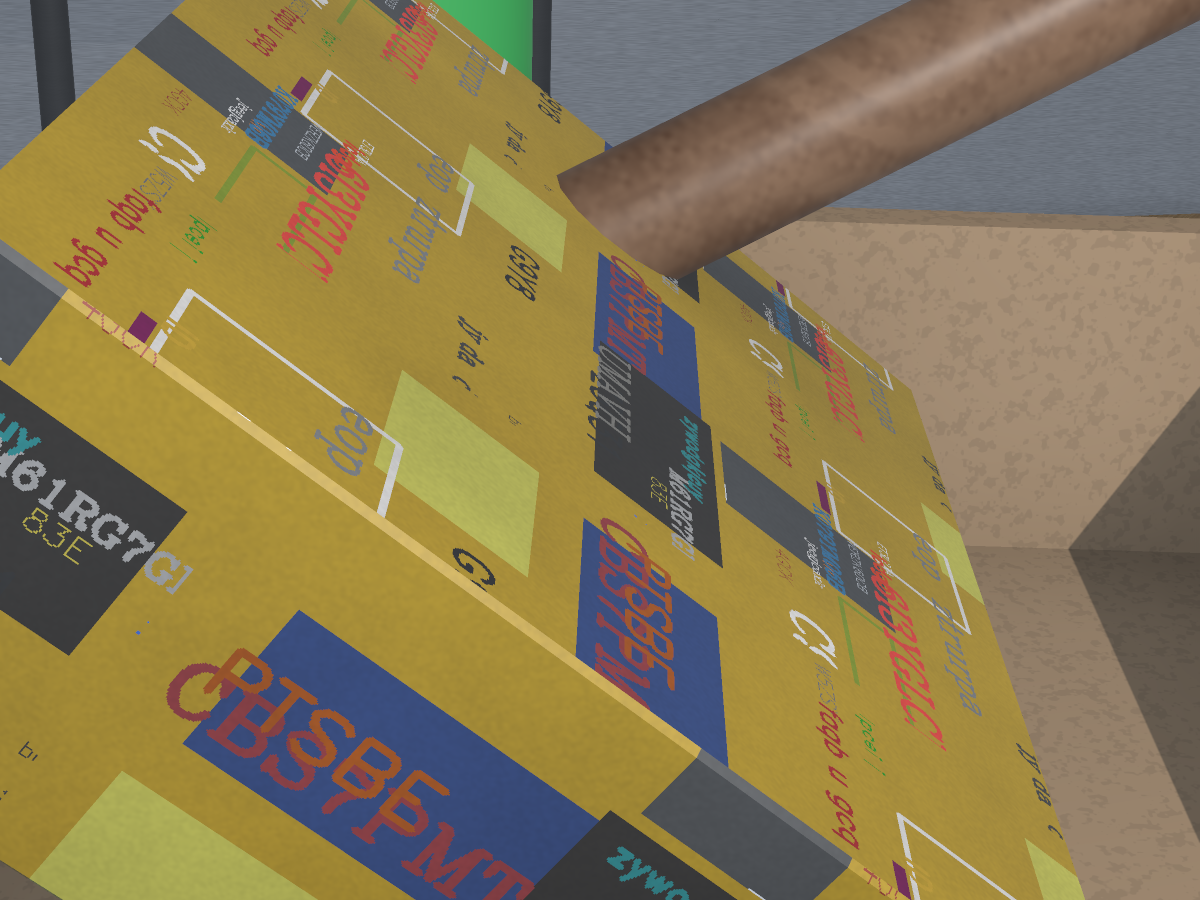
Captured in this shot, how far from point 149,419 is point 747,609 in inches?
3.22

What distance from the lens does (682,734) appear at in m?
0.19

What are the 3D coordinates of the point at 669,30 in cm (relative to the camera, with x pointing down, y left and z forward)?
(-62.4, -10.3, 290.4)

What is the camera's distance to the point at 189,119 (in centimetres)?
22.8

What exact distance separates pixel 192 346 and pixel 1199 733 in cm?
23.5

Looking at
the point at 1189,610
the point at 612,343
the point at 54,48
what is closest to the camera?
the point at 612,343

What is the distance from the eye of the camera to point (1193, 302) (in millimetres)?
401

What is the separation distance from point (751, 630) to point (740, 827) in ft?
0.12

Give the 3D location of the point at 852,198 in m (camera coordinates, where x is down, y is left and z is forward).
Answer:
(-0.396, -0.397, 3.072)

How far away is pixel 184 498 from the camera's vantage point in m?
0.18

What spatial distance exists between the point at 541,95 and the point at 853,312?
0.09 metres

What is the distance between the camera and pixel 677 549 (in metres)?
0.23

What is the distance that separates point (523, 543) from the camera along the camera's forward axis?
20.2 cm

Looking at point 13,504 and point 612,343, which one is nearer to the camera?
point 13,504

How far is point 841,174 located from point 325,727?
16.1 cm

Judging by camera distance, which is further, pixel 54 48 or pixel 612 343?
pixel 54 48

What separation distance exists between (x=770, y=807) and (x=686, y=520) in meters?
0.05

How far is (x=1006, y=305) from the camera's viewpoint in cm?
40.2

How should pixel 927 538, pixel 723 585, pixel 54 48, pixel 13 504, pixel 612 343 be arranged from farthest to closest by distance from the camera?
1. pixel 54 48
2. pixel 927 538
3. pixel 612 343
4. pixel 723 585
5. pixel 13 504

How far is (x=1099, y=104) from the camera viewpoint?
3091mm

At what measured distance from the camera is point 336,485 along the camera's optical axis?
0.18 m

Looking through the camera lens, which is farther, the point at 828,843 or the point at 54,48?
the point at 54,48

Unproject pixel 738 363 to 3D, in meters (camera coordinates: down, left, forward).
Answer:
(-0.014, -0.022, 0.312)
